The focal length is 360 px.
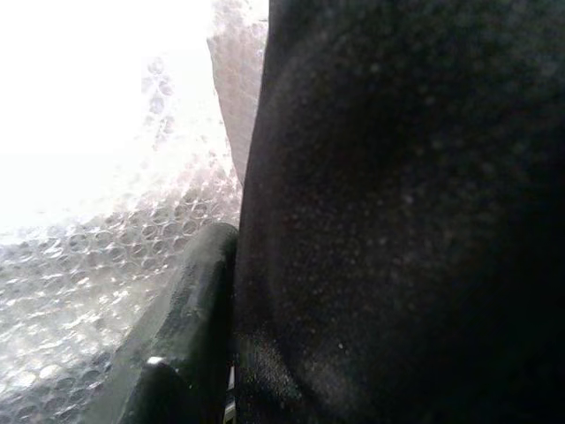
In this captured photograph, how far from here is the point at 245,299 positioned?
7.1 centimetres

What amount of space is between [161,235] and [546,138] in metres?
0.155

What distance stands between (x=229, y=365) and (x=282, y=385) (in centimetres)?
1.4

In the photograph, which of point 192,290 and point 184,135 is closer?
point 192,290

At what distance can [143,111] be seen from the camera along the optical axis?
0.525 feet

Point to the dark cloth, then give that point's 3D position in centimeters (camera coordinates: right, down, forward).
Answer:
[397,222], at (1.9, 0.2, 6.2)

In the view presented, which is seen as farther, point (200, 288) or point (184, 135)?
point (184, 135)

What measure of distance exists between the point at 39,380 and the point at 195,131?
0.429 feet

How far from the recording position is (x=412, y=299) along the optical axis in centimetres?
6.0

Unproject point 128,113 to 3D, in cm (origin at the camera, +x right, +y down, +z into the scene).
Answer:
(-6.8, -4.2, 15.5)

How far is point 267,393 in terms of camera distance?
0.067 m

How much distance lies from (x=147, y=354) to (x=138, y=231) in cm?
11.9

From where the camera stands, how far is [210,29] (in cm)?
20.2

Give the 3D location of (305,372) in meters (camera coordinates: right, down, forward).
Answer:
(0.003, 0.027, 0.061)

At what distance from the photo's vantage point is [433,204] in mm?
58

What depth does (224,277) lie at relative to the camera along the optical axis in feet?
0.237

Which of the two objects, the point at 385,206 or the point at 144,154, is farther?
the point at 144,154

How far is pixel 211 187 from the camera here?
0.602ft
